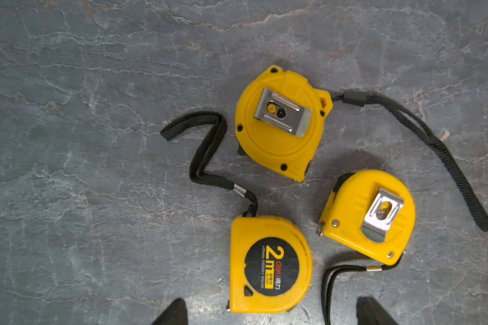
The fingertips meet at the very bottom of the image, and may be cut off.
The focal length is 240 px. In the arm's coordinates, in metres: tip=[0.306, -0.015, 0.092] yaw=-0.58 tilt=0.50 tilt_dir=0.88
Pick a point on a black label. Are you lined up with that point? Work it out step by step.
Black label: pixel (272, 263)
Spot straight below the gripper: (264, 266)
Gap right in the picture: about 0.005 m
Gap up in the picture: about 0.002 m
Picture right, in the arm's axes = (cos(yaw), sin(yaw)) = (cos(-0.58), sin(-0.58)) = (0.836, -0.548)
Picture up, in the arm's axes = (-sin(yaw), cos(yaw)) = (0.548, 0.836)
Move = gap right * picture right + gap up * picture up = 0.005 * (0.836, -0.548) + 0.002 * (0.548, 0.836) = (0.005, -0.001) m
New position = tip + move = (0.306, -0.015) + (0.005, -0.001) = (0.311, -0.016) m
Length of the move = sqrt(0.005^2 + (-0.001)^2) = 0.005 m
Lined up (within 0.02 m)? 0.005 < 0.02, so yes
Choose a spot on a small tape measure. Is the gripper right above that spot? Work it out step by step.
Small tape measure: pixel (284, 109)
Spot straight below the gripper: (264, 266)
Gap right in the picture: about 0.013 m
Gap up in the picture: about 0.093 m
Picture right, in the arm's axes = (cos(yaw), sin(yaw)) = (cos(-0.58), sin(-0.58)) = (0.836, -0.548)
Picture up, in the arm's axes = (-sin(yaw), cos(yaw)) = (0.548, 0.836)
Move = gap right * picture right + gap up * picture up = 0.013 * (0.836, -0.548) + 0.093 * (0.548, 0.836) = (0.062, 0.071) m
New position = tip + move = (0.306, -0.015) + (0.062, 0.071) = (0.368, 0.056) m
Length of the move = sqrt(0.062^2 + 0.071^2) = 0.094 m
Lined up (within 0.02 m)? 0.094 >= 0.02, so no
